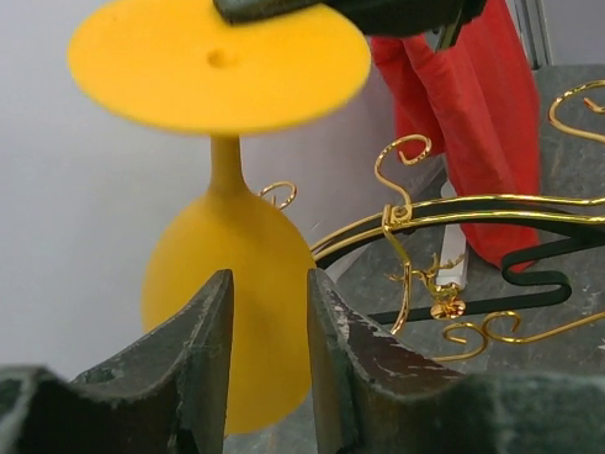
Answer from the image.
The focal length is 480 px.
range to the point at (96, 191) (cm): 48.7
range to the point at (296, 204) (cm): 63.8
range to the point at (493, 342) (cm): 53.2
range to the point at (584, 307) (cm): 51.8
range to the point at (1, 112) (cm): 42.0
range to the point at (1, 80) (cm): 41.4
